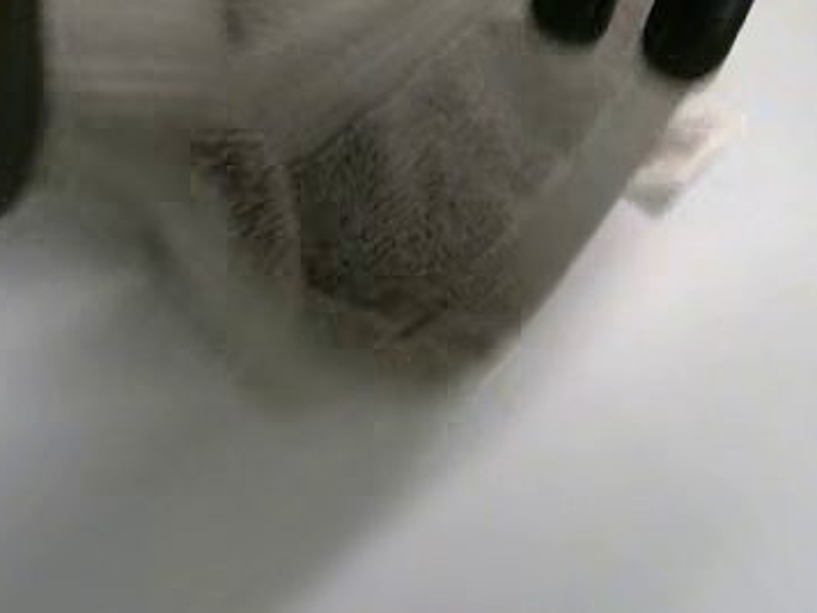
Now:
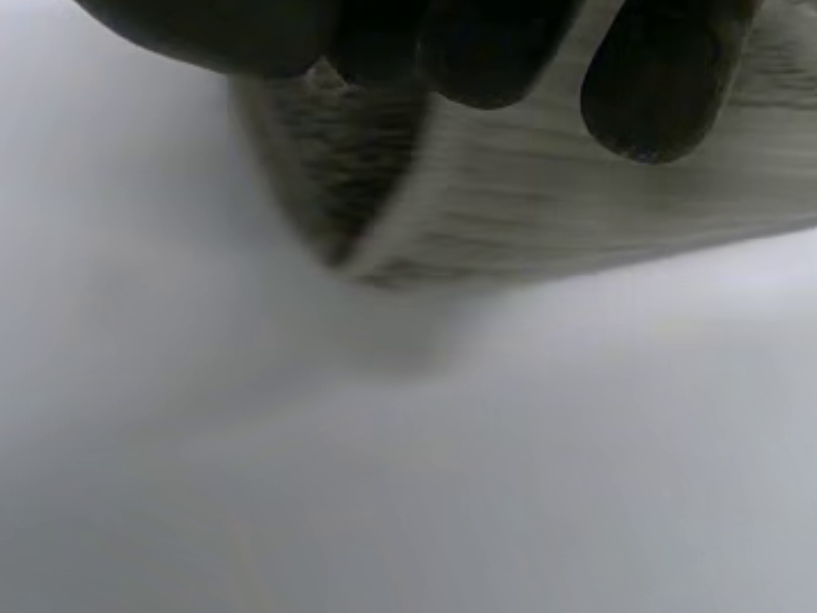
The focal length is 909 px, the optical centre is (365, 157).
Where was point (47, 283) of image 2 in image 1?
out of view
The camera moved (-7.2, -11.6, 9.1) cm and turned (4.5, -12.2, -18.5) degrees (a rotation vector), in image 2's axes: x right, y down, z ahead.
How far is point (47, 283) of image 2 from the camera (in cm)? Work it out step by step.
Same point in image 1: out of view, so can't triangulate
Estimated depth ≈ 14.2 cm
